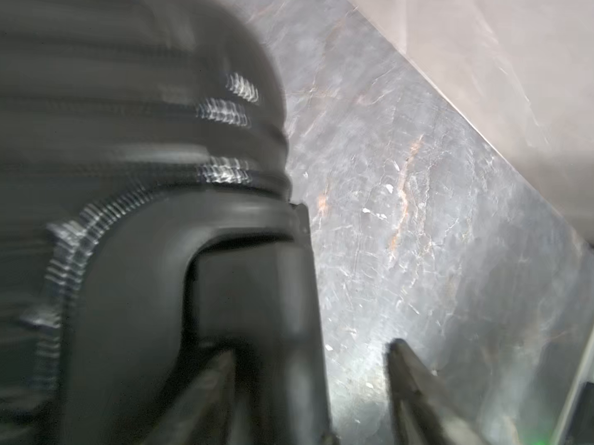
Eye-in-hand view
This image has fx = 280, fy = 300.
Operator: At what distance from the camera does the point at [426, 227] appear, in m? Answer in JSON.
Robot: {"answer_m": 0.358}
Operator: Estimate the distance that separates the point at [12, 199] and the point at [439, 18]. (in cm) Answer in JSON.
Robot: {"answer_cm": 53.4}
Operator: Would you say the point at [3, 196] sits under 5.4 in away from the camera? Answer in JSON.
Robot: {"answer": true}
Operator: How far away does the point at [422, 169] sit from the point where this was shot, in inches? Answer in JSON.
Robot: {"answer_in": 14.8}
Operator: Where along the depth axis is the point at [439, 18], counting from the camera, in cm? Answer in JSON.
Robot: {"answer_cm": 40.9}
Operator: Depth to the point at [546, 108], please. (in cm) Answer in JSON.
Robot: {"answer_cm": 38.8}
